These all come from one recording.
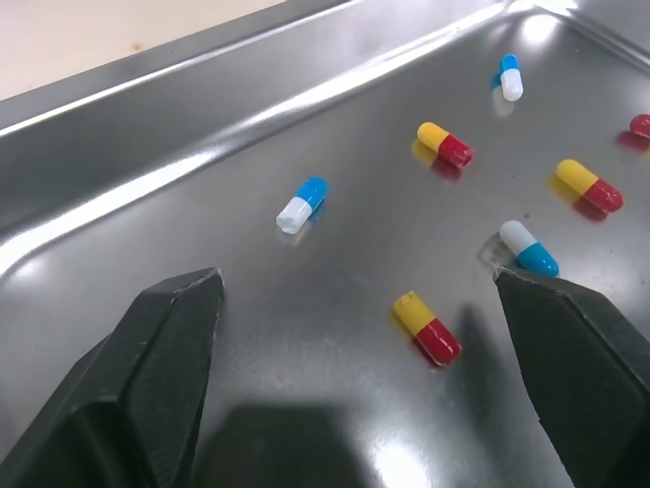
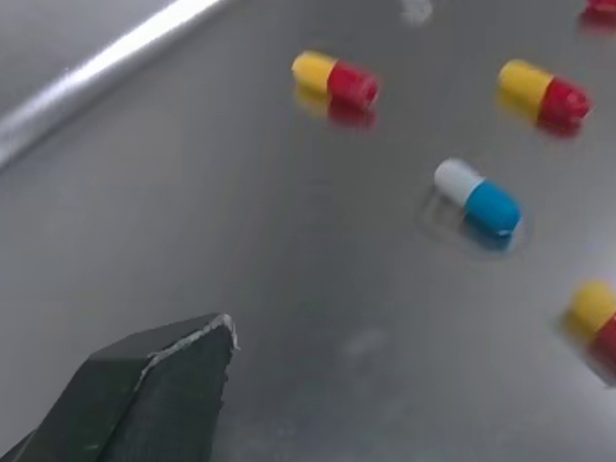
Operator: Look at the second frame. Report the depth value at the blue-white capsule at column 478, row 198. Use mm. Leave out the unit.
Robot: 140
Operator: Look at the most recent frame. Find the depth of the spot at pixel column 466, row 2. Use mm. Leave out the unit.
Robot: 188
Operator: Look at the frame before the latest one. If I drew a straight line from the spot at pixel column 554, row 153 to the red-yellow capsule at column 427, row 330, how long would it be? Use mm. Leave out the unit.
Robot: 87
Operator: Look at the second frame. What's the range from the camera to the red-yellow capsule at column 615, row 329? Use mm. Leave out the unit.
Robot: 120
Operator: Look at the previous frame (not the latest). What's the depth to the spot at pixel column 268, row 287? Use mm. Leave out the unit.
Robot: 105
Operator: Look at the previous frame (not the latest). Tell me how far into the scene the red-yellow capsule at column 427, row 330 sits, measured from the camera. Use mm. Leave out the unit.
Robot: 100
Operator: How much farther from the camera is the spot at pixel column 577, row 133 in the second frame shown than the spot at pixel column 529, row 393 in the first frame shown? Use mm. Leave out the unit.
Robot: 68
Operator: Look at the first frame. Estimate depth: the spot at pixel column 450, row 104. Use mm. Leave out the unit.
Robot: 150
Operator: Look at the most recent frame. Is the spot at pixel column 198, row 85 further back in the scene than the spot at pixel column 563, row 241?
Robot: Yep.
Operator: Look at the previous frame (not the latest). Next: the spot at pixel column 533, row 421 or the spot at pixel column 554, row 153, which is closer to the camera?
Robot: spot at pixel column 533, row 421
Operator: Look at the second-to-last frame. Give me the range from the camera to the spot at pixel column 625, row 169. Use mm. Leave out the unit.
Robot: 139
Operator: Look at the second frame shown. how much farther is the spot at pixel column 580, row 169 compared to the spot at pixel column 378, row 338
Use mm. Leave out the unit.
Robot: 25
